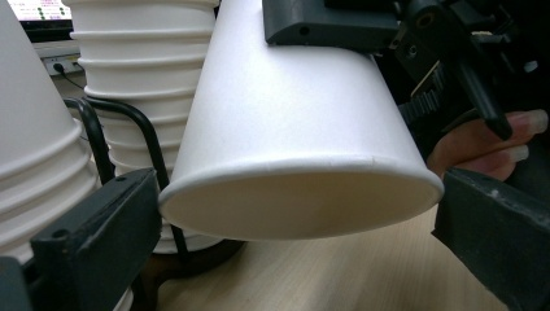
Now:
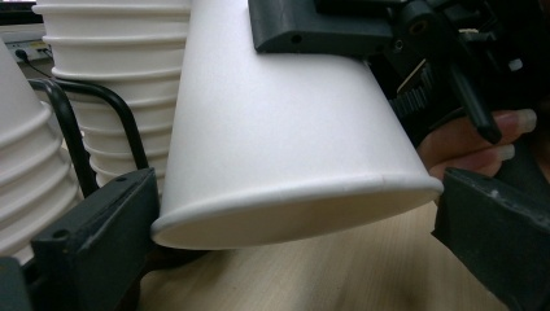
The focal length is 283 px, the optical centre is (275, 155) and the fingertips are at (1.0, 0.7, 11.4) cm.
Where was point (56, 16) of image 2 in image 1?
[90, 41]
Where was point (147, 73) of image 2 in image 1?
[168, 91]
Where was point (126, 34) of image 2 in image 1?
[151, 57]
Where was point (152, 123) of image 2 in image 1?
[172, 138]
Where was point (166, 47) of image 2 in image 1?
[187, 67]
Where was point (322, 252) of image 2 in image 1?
[336, 267]
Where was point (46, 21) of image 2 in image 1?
[81, 46]
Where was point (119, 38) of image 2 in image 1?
[145, 60]
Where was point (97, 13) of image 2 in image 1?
[126, 39]
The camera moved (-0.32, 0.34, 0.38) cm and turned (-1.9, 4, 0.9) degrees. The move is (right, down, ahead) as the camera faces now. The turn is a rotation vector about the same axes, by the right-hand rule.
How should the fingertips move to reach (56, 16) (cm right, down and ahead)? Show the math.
Match in image 1: (90, 41)
Lens distortion: small
Corrected for the turn = (90, 41) rotated by (1.9, -4, -0.9) degrees = (55, 27)
Shift in y = 27 − 16 = 11 px
Pixels from centre = 27 − 155 = -128 px
Depth = (focal length × move down − pixels from centre × move ahead) ÷ shift = (283 × 0.34 − (-128) × 0.38) ÷ 11 = (96.22 − (-48.64)) ÷ 11 = 144.86 ÷ 11 = 13.2 cm
Right of the camera = (x − centre x) × depth ÷ focal length = (56 − 275) × 13.2 ÷ 283 = -10.2 cm
Down from the camera = (y − centre y) × depth ÷ focal length = (16 − 155) × 13.2 ÷ 283 = -6.5 cm
From the fingertips = (right, down, depth) − fingertips = (-10.2, -6.5, 13.2) − (1.0, 0.7, 11.4) = (-11.2, -7.2, 1.8) cm
Between the fingers? no
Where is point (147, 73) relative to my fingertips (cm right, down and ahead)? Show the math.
Match in image 1: (168, 91)
Lens distortion: small
Corrected for the turn = (168, 91) rotated by (1.9, -4, -0.9) degrees = (143, 81)
Shift in y = 81 − 73 = 8 px, too small to triangulate
Estimated depth ≈ 14.4 cm
Right of the camera = (x − centre x) × depth ÷ focal length = (147 − 275) × 14.4 ÷ 283 = -6.5 cm
Down from the camera = (y − centre y) × depth ÷ focal length = (73 − 155) × 14.4 ÷ 283 = -4.2 cm
From the fingertips = (right, down, depth) − fingertips = (-6.5, -4.2, 14.4) − (1.0, 0.7, 11.4) = (-7.5, -4.9, 3.0) cm
Between the fingers? no
